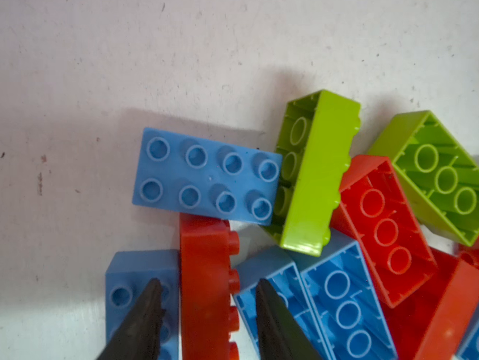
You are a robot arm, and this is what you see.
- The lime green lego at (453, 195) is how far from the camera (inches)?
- 4.9 in
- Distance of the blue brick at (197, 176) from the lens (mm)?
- 106 mm
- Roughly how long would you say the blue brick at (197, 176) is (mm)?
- 62 mm
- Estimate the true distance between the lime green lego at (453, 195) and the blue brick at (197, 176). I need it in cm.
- 13.2 cm
